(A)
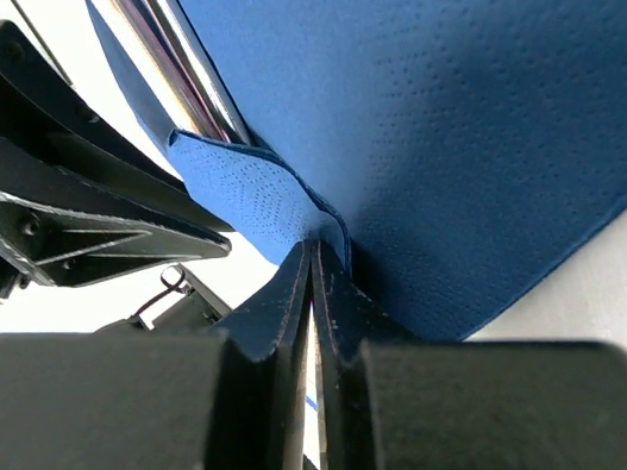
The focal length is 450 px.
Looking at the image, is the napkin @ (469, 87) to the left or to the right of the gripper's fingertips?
Right

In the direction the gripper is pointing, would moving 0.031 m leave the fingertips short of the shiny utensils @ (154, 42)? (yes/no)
Yes

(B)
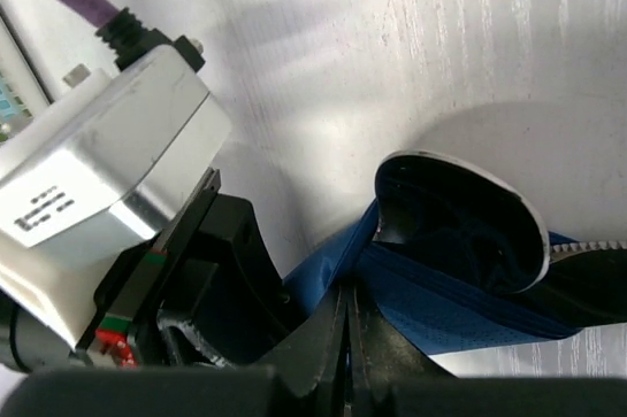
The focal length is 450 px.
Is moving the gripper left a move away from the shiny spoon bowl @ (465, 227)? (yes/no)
Yes

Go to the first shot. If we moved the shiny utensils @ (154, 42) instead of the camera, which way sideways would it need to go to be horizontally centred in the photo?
Right

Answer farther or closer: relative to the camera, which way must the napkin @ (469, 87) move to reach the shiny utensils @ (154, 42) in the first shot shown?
Farther

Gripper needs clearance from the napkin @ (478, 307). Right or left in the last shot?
Left

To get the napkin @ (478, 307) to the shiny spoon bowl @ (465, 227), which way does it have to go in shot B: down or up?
Up

